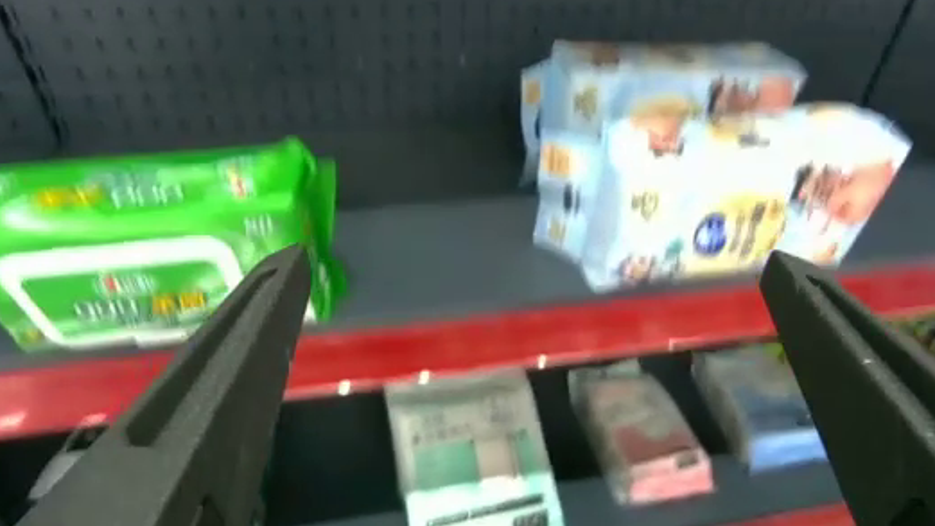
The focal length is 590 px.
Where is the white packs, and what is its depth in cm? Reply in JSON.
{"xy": [713, 187], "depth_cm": 38.3}
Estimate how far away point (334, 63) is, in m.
0.545
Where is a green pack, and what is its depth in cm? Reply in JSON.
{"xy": [130, 259], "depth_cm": 30.4}
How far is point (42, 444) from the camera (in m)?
0.659
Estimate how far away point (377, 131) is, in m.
0.588
